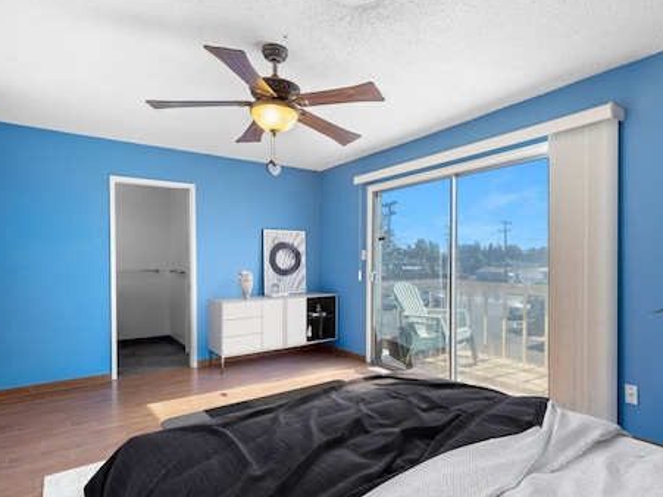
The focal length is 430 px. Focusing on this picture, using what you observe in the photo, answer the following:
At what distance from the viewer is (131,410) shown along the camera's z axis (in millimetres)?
3626

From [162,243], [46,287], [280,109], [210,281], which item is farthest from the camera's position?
[162,243]

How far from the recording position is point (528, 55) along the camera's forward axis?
251 centimetres

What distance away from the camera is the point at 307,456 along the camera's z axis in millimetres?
1332

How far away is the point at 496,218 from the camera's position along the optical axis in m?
3.57

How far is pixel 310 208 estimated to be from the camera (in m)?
5.91

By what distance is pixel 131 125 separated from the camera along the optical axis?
164 inches

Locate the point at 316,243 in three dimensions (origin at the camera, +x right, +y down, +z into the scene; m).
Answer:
(-0.17, -0.06, 5.93)

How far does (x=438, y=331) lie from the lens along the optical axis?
162 inches

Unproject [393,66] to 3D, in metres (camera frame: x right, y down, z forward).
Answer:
(0.40, -1.15, 2.76)

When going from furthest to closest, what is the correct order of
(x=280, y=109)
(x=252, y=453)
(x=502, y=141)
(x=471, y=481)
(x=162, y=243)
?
1. (x=162, y=243)
2. (x=502, y=141)
3. (x=280, y=109)
4. (x=252, y=453)
5. (x=471, y=481)

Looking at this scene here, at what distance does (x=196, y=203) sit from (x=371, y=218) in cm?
197

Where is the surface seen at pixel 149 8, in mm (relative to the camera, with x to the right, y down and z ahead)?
(-867, -1161, 2271)

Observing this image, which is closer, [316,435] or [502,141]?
[316,435]

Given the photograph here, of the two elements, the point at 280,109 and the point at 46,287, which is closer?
the point at 280,109

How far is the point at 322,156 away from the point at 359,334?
2.17 meters

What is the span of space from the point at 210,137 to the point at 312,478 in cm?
386

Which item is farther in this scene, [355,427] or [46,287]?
[46,287]

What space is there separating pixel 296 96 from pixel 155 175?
2910mm

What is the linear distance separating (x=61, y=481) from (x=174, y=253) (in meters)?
4.33

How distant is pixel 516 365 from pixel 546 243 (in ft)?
3.57

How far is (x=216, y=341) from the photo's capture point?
488cm

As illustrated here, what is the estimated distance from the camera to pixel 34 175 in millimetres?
4324
